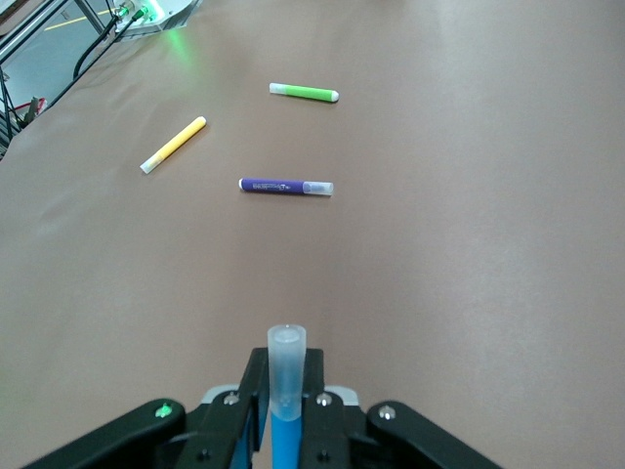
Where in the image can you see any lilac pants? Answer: lilac pants not visible
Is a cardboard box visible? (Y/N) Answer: N
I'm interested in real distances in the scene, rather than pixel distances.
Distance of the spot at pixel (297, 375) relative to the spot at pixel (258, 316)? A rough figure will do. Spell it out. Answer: two hundred fifty-one millimetres
